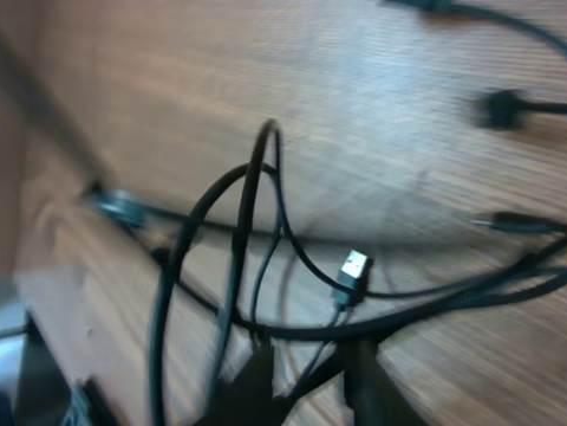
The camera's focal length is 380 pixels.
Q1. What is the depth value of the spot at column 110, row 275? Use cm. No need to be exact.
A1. ~45cm

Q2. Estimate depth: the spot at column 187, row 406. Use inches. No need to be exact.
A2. ~13in

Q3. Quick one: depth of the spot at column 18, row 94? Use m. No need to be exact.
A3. ~0.67m

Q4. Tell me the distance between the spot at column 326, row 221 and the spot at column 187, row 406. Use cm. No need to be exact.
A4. ~22cm

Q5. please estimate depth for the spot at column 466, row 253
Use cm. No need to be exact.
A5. ~17cm

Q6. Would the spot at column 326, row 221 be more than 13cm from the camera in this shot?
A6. yes

